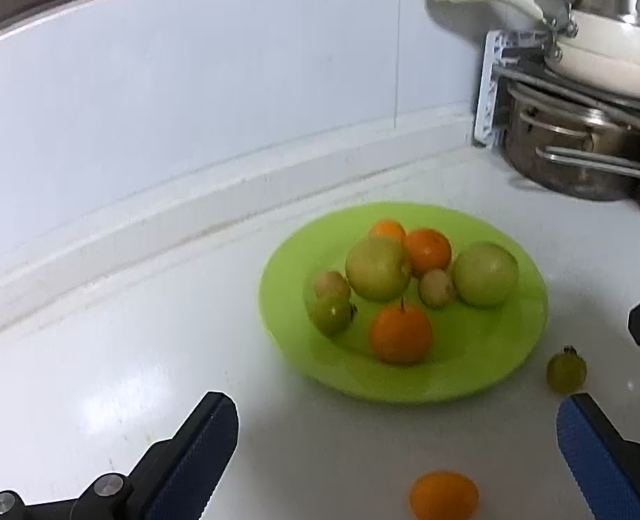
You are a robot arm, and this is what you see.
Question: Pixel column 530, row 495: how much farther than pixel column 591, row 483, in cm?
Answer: 12.3 cm

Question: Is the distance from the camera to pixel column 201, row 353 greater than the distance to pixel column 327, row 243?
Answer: no

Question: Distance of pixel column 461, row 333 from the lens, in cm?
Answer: 29.3 cm

